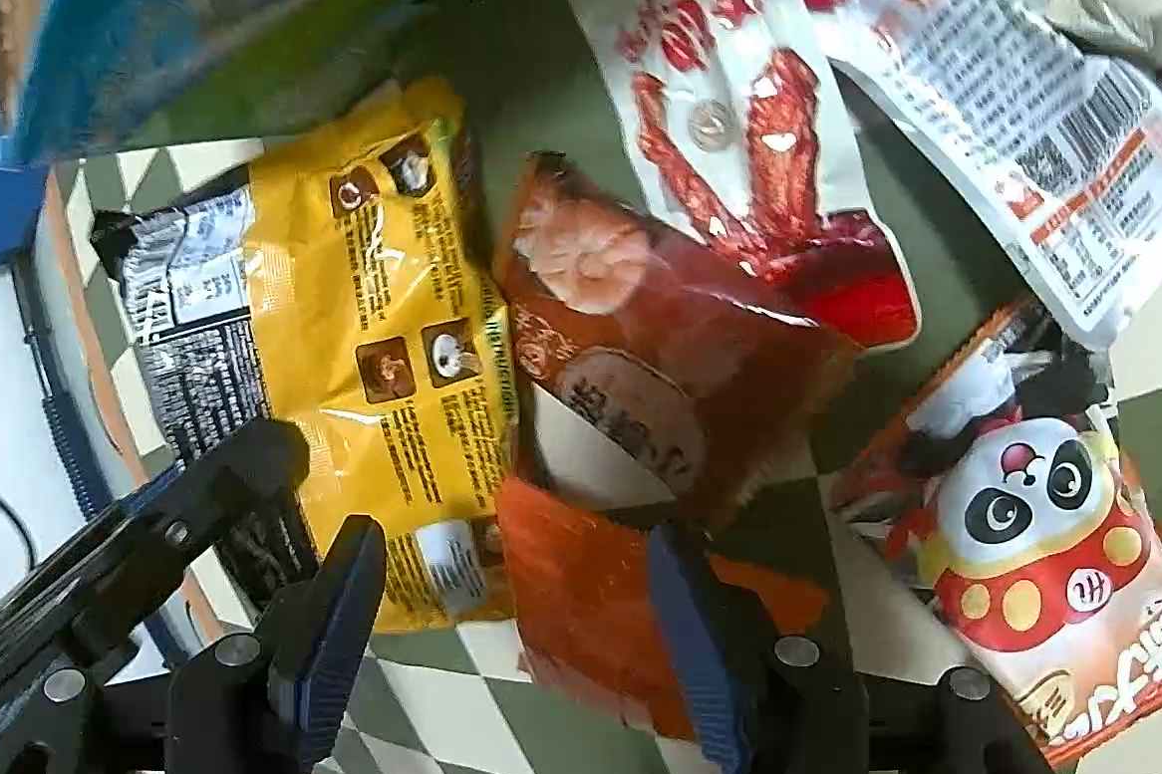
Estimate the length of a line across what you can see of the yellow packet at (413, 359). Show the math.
True size ~ 6.4 cm
Edge pixels: (266, 392), (508, 339)
Size in the image = sqrt((508 - 266)**2 + (392 - 339)**2) = 248 px
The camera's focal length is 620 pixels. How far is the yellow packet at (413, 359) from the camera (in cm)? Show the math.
Depth = focal length * true size / size in the image = 620 * 6.4 / 248 = 16.0 cm
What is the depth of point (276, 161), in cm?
15.5
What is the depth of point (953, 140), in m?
0.089
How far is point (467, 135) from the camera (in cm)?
16.1
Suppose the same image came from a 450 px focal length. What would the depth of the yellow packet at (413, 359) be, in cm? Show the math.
Depth = focal length * true size / size in the image = 450 * 6.4 / 248 = 11.6 cm
